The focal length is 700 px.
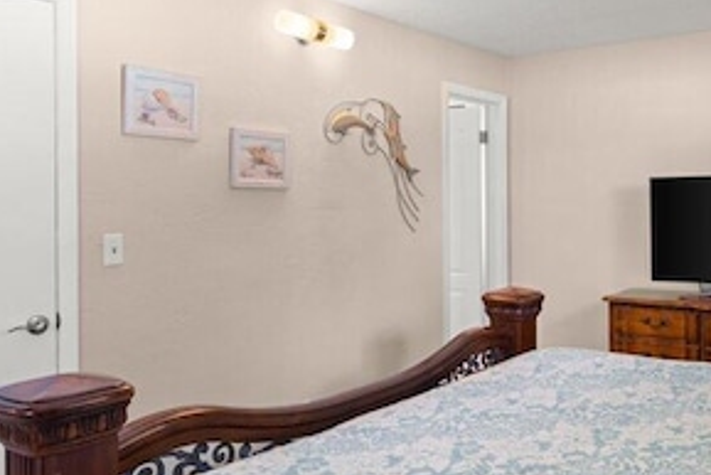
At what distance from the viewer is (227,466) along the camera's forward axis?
1.67 m

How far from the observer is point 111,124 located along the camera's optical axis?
299cm

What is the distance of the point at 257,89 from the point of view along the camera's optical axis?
11.3 ft

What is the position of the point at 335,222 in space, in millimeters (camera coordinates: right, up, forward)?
(-73, 85, 3819)

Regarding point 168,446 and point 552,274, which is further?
point 552,274

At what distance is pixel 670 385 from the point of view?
2.07m

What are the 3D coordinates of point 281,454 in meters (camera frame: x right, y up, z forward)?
(-0.15, -0.49, 1.71)

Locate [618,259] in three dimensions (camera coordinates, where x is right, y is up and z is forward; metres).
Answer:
(1.73, -0.15, 4.38)

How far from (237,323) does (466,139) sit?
239 centimetres

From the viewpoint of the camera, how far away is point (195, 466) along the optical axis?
173 centimetres

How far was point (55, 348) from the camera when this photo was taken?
2866 millimetres

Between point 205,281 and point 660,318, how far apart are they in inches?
93.8

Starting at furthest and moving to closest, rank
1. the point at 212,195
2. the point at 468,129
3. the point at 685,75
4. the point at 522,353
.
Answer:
the point at 468,129, the point at 685,75, the point at 212,195, the point at 522,353

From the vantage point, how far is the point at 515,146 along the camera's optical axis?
16.1 ft

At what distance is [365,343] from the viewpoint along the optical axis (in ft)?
13.1

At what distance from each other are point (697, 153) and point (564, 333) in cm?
152

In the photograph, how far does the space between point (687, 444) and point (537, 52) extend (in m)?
3.65

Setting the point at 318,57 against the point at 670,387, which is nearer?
the point at 670,387

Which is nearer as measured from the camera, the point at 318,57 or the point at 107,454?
the point at 107,454

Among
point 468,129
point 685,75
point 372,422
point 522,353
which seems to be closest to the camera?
point 372,422

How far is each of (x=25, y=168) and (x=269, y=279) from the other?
1128 millimetres

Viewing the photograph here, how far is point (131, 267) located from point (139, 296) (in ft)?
0.40

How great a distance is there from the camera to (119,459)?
1568 millimetres
